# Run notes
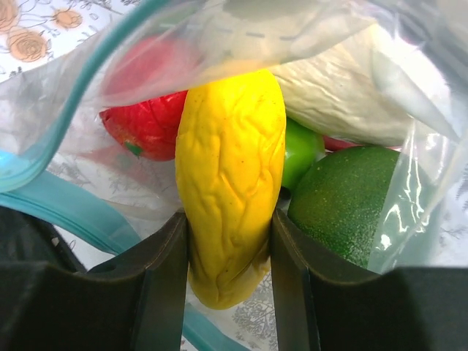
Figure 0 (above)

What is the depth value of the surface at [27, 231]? 199 millimeters
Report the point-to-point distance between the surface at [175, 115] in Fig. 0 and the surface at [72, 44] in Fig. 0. 139 millimeters
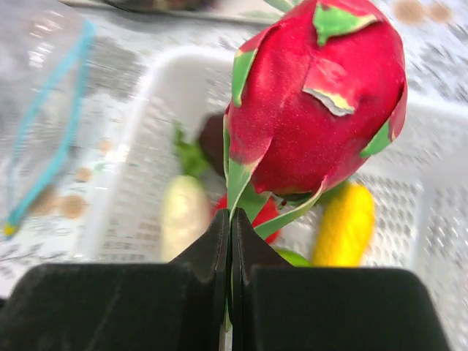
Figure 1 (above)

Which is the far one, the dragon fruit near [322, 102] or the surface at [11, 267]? the surface at [11, 267]
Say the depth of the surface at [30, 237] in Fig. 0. 199 millimeters
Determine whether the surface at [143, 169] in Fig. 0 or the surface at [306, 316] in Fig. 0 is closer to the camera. the surface at [306, 316] in Fig. 0
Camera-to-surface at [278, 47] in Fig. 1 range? 113 millimeters
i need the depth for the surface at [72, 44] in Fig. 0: 233 millimeters
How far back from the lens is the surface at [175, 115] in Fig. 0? 167 millimeters
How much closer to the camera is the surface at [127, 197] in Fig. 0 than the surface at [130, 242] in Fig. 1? 62 millimeters
